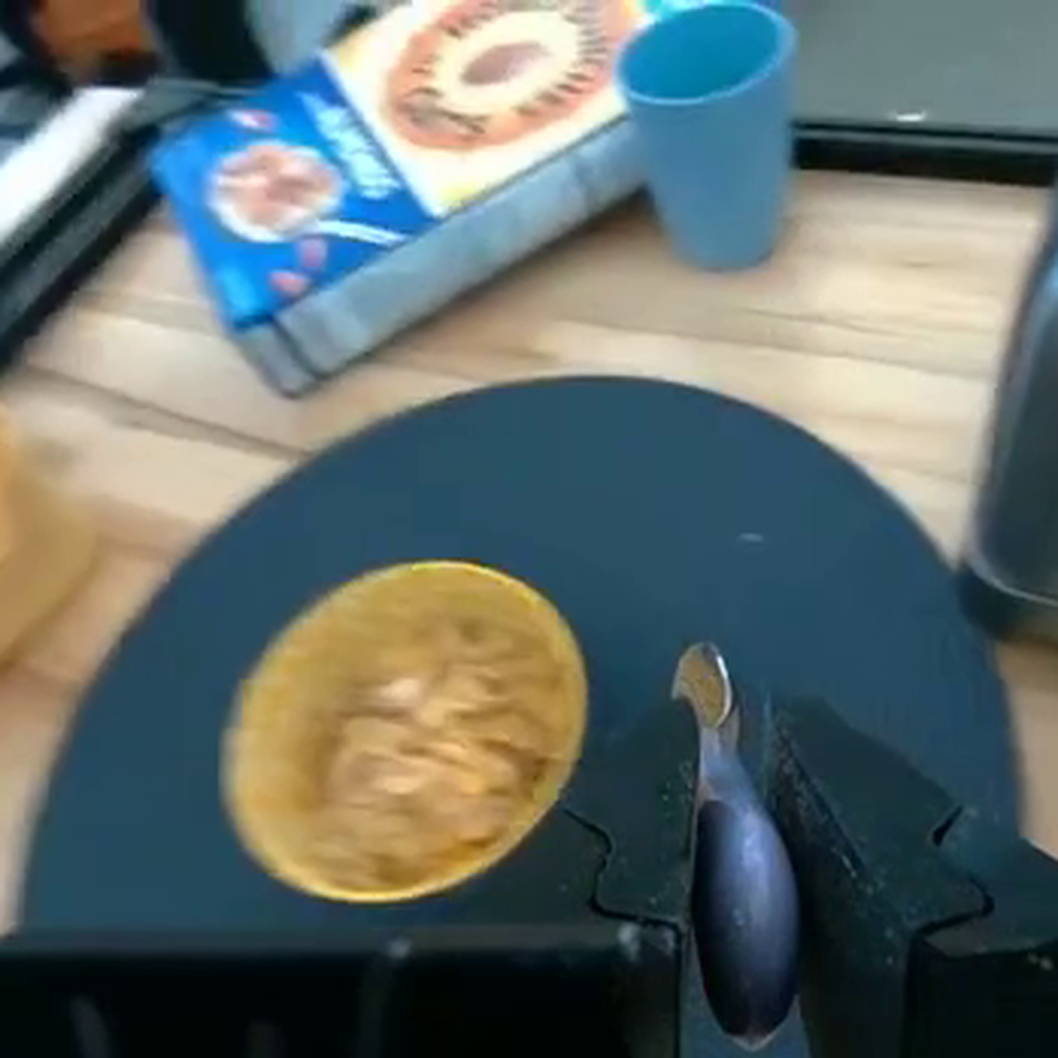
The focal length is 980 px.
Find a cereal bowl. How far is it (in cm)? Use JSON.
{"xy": [407, 729], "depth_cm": 32.3}
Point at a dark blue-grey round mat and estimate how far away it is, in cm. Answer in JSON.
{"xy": [871, 607], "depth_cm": 37.0}
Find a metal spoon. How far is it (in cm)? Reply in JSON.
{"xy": [735, 850], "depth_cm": 8.7}
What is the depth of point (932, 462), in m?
0.407
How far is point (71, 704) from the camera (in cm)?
42.8
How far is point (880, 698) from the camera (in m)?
0.349
